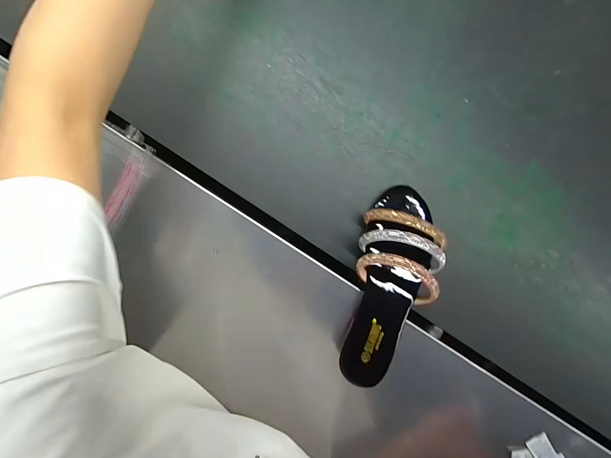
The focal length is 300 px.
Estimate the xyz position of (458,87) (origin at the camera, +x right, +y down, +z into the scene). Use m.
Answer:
(0.203, -0.188, 0.396)

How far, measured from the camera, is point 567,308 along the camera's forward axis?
427 mm

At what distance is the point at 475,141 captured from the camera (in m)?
0.400

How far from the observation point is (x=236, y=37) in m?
0.371

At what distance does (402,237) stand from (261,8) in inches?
13.08

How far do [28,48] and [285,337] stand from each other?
0.441 meters

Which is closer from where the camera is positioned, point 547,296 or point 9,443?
point 9,443

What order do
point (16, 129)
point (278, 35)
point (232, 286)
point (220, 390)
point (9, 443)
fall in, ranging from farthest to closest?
point (232, 286), point (220, 390), point (278, 35), point (16, 129), point (9, 443)

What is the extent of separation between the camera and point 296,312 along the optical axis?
1.647 feet

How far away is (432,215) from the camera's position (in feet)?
1.299

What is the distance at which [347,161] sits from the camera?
0.394m

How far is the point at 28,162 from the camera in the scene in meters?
0.186

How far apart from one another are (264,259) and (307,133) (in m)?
0.222

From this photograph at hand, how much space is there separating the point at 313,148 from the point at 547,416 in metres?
0.480

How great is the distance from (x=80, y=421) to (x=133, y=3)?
0.285 metres

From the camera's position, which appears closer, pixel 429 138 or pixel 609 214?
pixel 429 138

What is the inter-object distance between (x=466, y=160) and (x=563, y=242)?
0.591 feet

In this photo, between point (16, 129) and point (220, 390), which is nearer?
point (16, 129)

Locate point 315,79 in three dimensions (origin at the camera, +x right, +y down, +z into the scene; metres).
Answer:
(0.013, -0.191, 0.380)

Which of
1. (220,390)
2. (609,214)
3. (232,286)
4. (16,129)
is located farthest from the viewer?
(609,214)

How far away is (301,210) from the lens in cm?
40.2

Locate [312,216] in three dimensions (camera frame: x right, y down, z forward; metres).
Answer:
(0.010, -0.017, 0.402)

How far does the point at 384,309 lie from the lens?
0.367m
